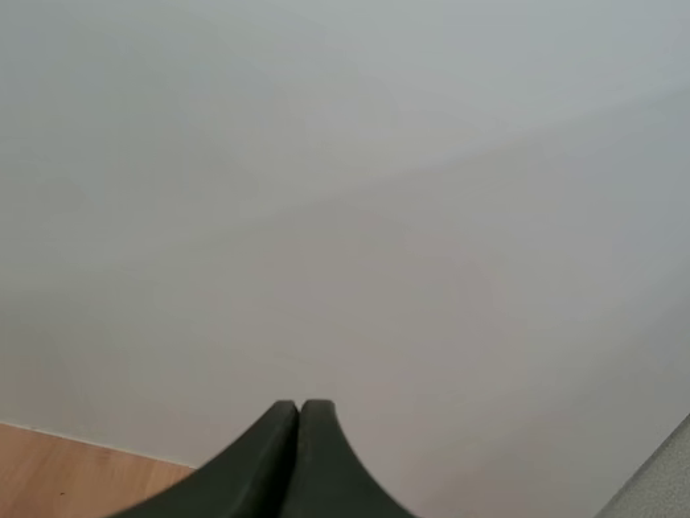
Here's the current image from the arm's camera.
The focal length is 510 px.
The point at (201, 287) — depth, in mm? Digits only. 421
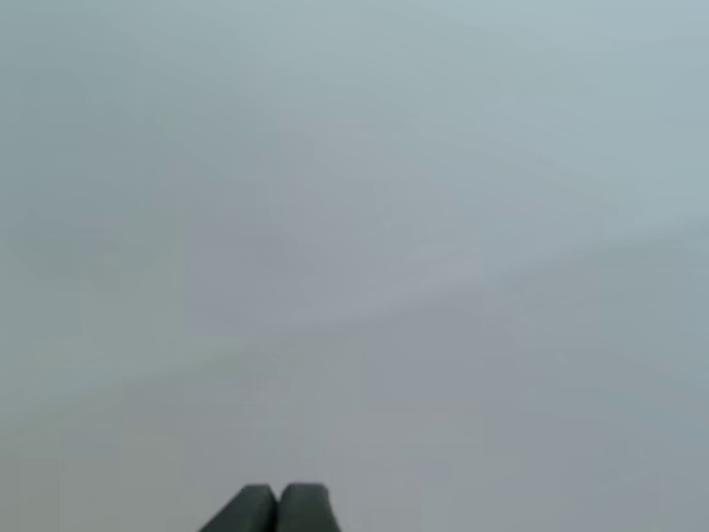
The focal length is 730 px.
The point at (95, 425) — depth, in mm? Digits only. 446
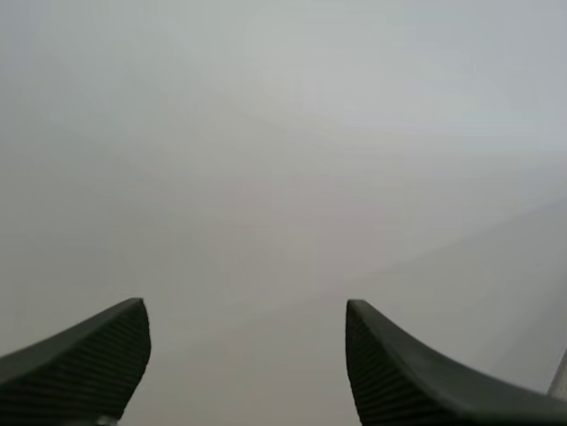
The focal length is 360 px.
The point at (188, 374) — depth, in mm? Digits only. 397
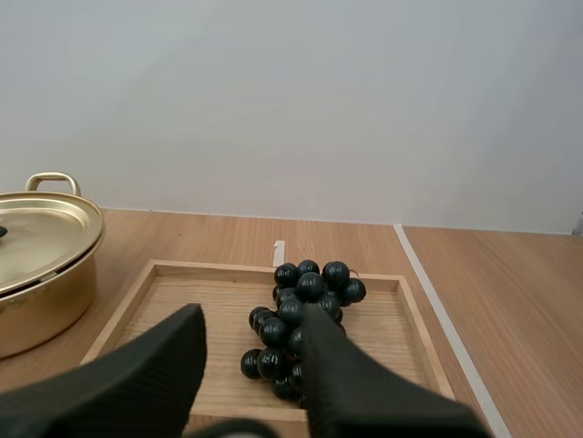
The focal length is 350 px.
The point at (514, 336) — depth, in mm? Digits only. 320
